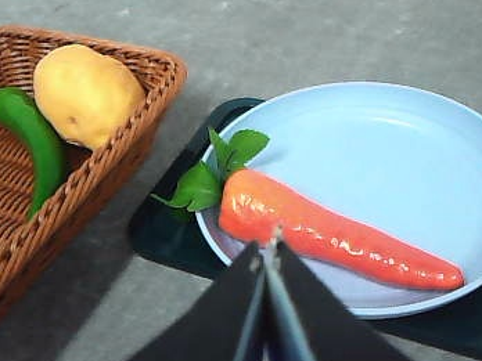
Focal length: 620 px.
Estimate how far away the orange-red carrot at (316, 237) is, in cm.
33.0
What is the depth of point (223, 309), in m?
0.10
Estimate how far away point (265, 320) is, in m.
0.11
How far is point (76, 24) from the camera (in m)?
0.62
